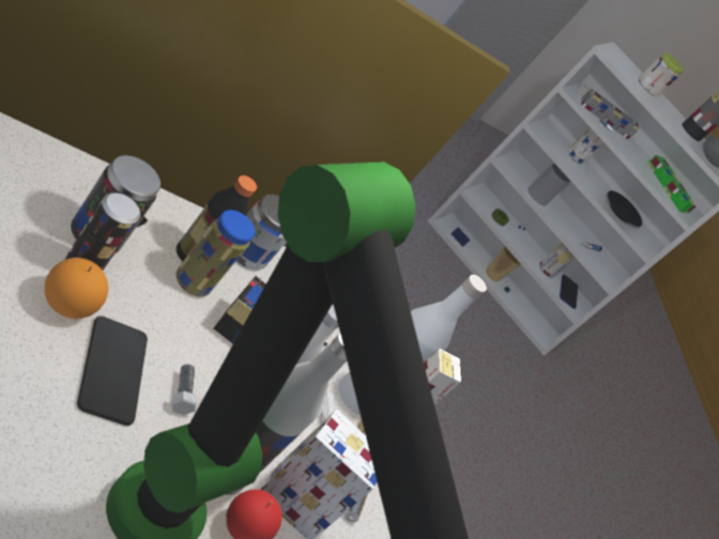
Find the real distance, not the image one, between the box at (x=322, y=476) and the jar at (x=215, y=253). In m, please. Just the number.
0.37

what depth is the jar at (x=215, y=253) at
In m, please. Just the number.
1.40

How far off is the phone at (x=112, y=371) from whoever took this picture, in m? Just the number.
1.27

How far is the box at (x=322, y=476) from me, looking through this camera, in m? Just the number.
1.24

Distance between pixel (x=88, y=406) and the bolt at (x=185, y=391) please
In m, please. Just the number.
0.13

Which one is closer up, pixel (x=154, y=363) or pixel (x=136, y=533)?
pixel (x=136, y=533)

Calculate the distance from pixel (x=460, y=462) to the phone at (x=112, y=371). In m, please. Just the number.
1.49

